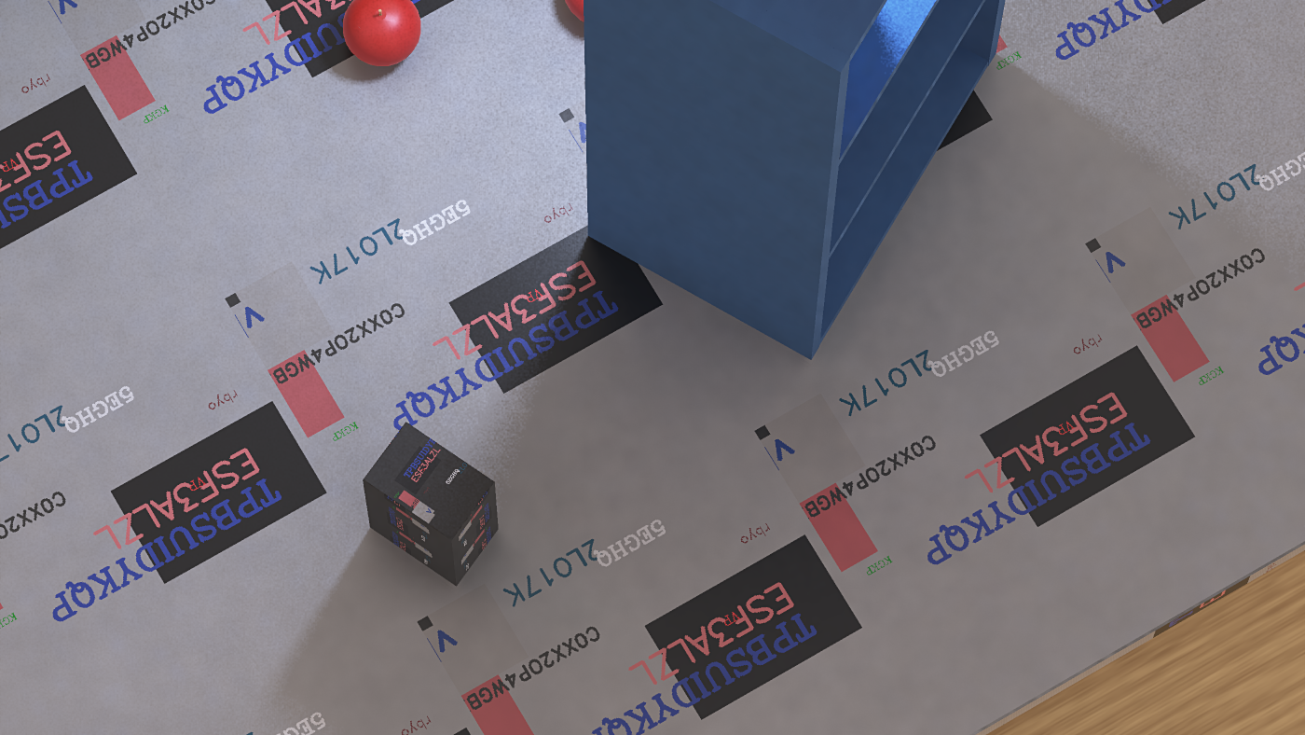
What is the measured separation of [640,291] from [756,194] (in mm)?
365

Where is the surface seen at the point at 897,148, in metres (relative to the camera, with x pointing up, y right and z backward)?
(0.189, 0.212, -5.157)

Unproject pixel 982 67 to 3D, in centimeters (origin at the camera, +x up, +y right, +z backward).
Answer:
(26.0, 28.7, -517.9)

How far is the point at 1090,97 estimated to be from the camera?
5.19 metres

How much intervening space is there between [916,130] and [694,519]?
39.6cm

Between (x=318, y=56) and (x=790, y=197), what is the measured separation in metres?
0.62

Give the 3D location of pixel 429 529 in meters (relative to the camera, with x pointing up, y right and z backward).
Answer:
(-0.134, -0.185, -4.931)

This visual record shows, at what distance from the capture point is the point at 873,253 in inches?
202.26

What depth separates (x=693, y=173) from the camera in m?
4.83

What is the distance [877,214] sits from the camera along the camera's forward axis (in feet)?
16.86

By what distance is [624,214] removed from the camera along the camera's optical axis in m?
5.04

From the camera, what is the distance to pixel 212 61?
17.037 ft

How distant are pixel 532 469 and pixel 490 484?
163mm

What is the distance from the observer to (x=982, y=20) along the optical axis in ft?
16.73

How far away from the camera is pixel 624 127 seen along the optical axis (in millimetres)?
4821

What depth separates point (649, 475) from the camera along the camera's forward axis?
5.09 m

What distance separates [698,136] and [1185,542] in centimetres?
62.8

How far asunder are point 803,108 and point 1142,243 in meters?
0.69
